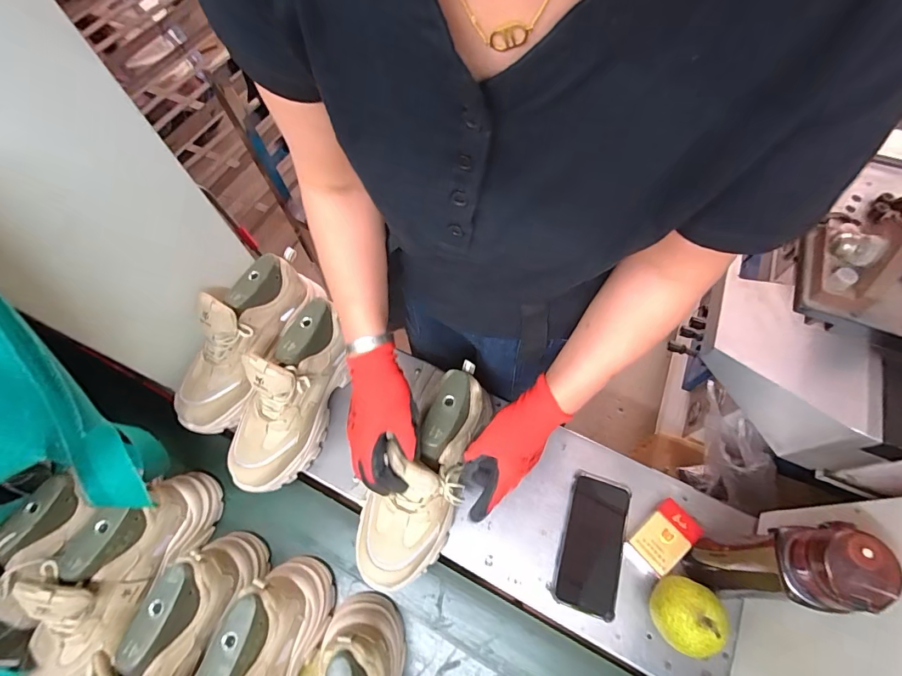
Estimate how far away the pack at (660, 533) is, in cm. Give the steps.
Opposite edges: (695, 519), (645, 571)
Real size across the view ~ 9.4 cm
Size in the image = sqrt((695 - 645)**2 + (571 - 519)**2) = 72 px
Focal length ~ 420 px
Depth = focal length * real size / size in the image = 420 * 9.4 / 72 = 54.8 cm
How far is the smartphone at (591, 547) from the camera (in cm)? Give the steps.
Opposite edges: (605, 480), (581, 611)
Real size across the view ~ 17.9 cm
Size in the image = sqrt((605 - 581)**2 + (611 - 480)**2) = 133 px
Depth = focal length * real size / size in the image = 420 * 17.9 / 133 = 56.5 cm
